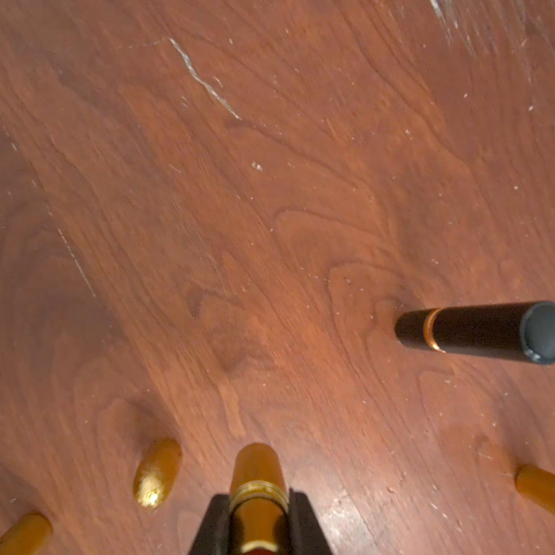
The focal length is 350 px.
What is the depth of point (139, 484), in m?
0.142
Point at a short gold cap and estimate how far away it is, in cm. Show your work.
Location: (159, 472)
Edge pixels: (139, 465), (175, 479)
Apparent span = √((175 − 139)² + (479 − 465)²) = 39 px
Real span ≈ 1.6 cm
Distance = focal length × real span / apparent span = 350 × 1.6 / 39 = 14.4 cm
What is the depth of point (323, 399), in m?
0.189
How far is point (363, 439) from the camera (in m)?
0.191
